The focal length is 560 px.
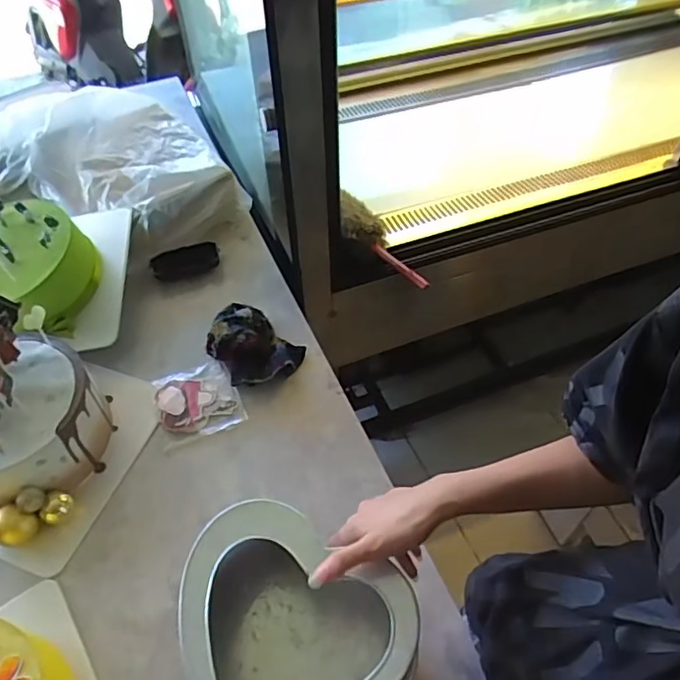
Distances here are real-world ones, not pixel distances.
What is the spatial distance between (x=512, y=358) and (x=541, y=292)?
0.360 metres

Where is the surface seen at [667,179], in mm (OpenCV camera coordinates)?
(650, -319, 1116)

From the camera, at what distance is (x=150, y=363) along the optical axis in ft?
2.671

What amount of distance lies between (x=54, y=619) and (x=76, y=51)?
2.385m

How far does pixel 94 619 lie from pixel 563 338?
1.325 metres

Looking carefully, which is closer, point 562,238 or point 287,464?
point 287,464

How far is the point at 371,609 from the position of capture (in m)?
0.529

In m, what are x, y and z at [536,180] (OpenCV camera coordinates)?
(0.411, -0.334, 1.175)

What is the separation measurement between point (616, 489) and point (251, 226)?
75.0 cm

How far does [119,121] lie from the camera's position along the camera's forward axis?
1.029 metres

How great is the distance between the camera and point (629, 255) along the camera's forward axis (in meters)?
1.225

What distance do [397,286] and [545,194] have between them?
0.395 meters

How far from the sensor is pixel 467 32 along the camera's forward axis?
1.995 meters

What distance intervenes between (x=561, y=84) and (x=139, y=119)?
1.182 m

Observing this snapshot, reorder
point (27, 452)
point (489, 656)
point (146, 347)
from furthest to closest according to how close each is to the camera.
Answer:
point (146, 347), point (27, 452), point (489, 656)

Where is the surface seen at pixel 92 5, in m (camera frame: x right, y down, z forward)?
(-1.002, -1.355, 2.279)

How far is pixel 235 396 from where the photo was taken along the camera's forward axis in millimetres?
760

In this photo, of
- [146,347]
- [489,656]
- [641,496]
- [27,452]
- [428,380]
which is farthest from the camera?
[428,380]

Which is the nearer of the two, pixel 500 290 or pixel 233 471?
pixel 233 471

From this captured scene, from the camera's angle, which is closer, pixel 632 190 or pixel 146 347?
pixel 146 347

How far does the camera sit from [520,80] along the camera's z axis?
150.8 centimetres

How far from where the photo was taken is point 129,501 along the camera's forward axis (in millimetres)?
673

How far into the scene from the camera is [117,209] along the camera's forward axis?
0.909 m
